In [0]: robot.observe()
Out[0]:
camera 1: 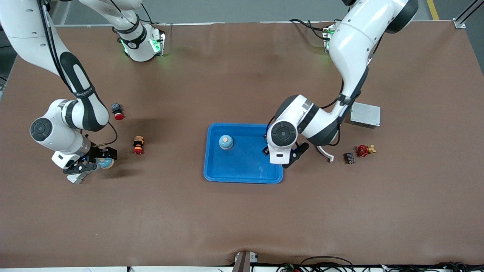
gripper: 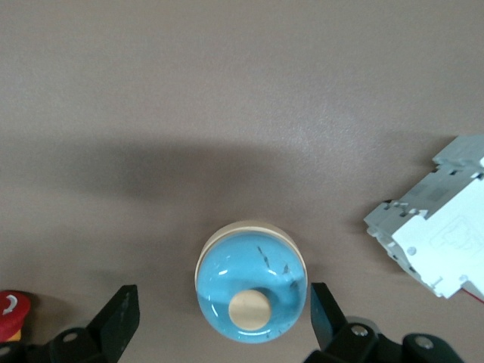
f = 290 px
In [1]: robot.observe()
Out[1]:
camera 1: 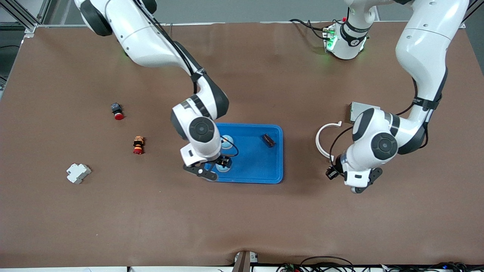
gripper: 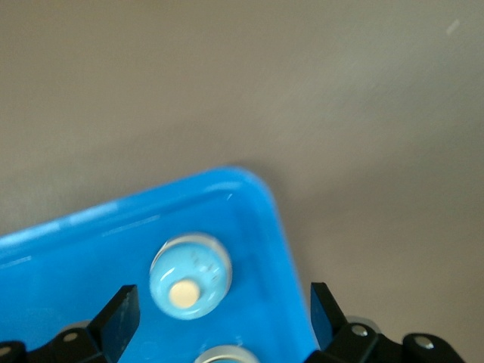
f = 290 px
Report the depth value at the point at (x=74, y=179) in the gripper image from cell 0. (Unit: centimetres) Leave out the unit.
17
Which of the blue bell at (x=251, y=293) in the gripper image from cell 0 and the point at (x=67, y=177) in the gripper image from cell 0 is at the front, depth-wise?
blue bell at (x=251, y=293) in the gripper image from cell 0
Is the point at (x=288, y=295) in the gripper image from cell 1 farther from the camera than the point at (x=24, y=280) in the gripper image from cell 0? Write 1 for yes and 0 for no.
1
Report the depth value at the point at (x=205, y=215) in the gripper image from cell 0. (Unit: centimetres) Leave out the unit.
17
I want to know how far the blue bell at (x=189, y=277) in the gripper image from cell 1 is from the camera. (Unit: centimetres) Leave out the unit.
21
